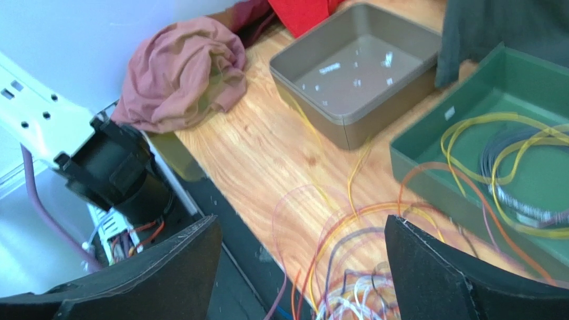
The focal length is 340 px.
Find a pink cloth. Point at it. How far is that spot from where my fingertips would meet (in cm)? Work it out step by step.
Where the fingertips would meet: at (301, 226), depth ≈ 14.9 cm
Pink cloth: at (184, 82), depth ≈ 53.2 cm
Ahead = object depth - fingertip depth = 53.2 - 14.9 = 38.3 cm
Right of the fingertips ≈ -18.6 cm
Down from the fingertips ≈ -18.4 cm
Distance = sqrt(ahead^2 + right^2 + down^2) = sqrt(38.3^2 + (-18.6)^2 + (-18.4)^2) = 46.4 cm
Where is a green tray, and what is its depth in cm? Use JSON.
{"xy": [518, 84], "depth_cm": 39.3}
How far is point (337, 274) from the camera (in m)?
0.350
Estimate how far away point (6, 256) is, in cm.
49.4
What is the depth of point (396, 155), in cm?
34.5
